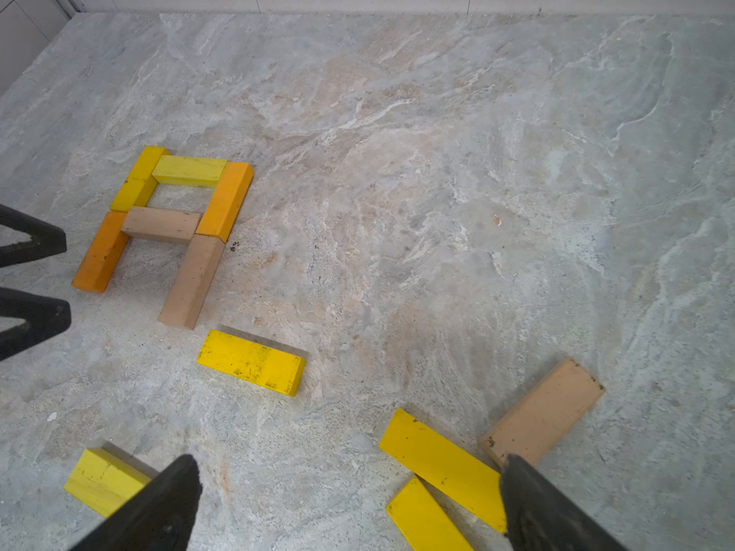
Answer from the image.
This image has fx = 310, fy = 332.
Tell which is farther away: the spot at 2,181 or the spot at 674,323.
The spot at 2,181.
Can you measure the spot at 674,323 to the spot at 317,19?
About 55.8 centimeters.
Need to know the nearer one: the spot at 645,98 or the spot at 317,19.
The spot at 645,98.
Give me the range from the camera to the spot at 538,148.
About 34.1 centimeters.
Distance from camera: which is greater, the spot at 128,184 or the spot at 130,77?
The spot at 130,77.
